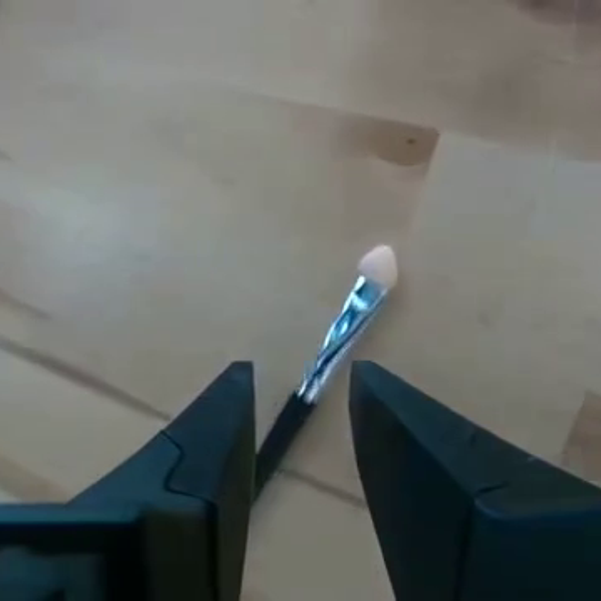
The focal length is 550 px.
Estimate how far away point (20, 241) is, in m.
0.16
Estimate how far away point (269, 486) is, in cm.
13.8
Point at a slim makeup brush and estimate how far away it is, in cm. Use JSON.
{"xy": [376, 266], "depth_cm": 12.5}
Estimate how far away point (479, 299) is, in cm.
11.8
